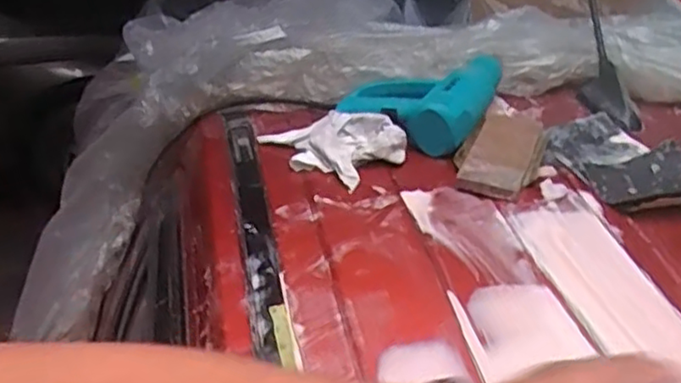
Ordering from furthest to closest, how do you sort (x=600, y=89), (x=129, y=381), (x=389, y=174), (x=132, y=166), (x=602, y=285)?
1. (x=132, y=166)
2. (x=600, y=89)
3. (x=389, y=174)
4. (x=602, y=285)
5. (x=129, y=381)

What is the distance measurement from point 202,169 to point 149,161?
0.781 ft

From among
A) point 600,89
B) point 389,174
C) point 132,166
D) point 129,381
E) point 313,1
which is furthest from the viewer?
point 313,1

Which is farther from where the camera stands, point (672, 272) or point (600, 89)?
point (600, 89)

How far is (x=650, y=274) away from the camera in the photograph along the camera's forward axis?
72.9cm

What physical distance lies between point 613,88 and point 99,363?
93.9 cm

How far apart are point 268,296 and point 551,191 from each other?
38.1 centimetres

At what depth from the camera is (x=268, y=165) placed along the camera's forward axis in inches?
35.05

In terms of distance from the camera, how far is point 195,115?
41.40 inches

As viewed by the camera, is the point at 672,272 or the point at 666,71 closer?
the point at 672,272

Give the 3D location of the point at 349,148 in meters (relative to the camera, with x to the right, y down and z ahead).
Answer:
(0.011, -0.055, 0.868)

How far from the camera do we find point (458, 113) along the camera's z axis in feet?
2.851

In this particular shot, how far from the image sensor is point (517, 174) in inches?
32.73

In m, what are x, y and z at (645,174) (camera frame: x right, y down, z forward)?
(0.396, -0.021, 0.876)

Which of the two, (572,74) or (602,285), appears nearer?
(602,285)

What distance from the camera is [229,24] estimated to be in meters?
1.453

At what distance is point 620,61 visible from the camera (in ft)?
3.445

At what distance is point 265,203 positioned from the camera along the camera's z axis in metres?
0.816

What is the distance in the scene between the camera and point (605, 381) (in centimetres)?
42.6

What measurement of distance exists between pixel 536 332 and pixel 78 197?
886mm

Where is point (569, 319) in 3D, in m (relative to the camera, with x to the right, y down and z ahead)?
(0.227, 0.127, 0.667)

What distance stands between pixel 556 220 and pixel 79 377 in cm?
63.0

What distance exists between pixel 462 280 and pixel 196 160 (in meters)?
0.480
